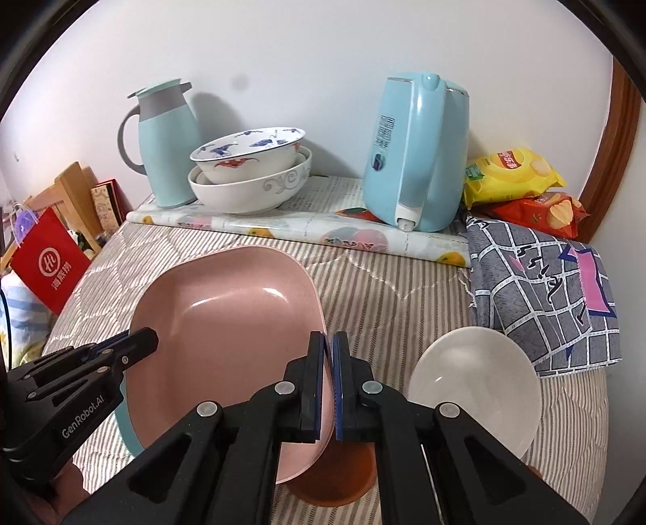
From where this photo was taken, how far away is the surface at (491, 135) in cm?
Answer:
31.3 cm.
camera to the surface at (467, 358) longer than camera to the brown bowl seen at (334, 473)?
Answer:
Yep.
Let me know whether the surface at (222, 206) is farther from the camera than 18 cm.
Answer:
Yep.
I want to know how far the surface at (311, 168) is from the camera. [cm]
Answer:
44.5 cm.
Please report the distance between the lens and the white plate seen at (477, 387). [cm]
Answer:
18.0 cm.
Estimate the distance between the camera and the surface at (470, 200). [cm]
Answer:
31.0 cm.
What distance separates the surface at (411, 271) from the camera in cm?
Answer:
28.9 cm.
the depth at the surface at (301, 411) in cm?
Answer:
7.0 cm.
